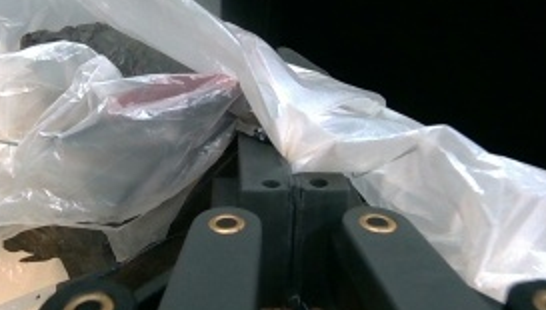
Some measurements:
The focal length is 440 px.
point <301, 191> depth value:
8cm
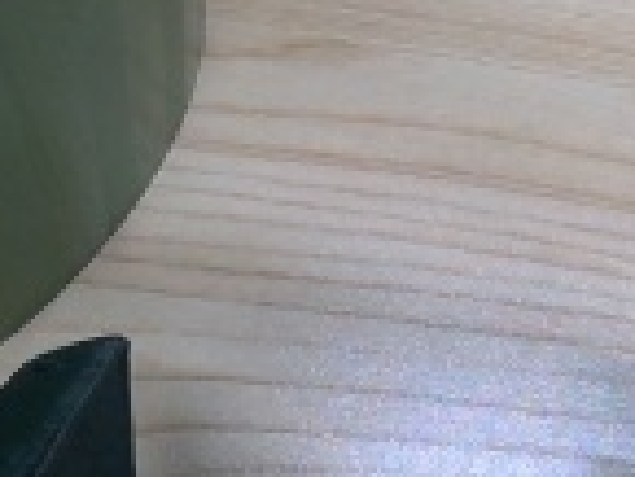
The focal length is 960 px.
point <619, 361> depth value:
12cm
